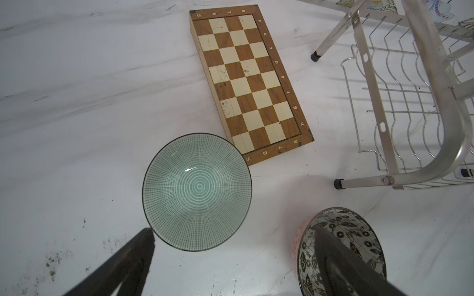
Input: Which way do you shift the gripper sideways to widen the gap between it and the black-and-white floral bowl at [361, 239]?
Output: left
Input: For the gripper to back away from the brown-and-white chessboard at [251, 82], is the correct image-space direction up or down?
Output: down
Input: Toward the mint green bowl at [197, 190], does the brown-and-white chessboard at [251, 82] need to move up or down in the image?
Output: down
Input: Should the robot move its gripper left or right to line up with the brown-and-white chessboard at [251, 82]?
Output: right
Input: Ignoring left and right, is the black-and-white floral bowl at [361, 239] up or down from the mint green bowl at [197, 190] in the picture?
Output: down
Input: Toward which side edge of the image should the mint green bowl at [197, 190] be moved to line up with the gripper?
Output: right
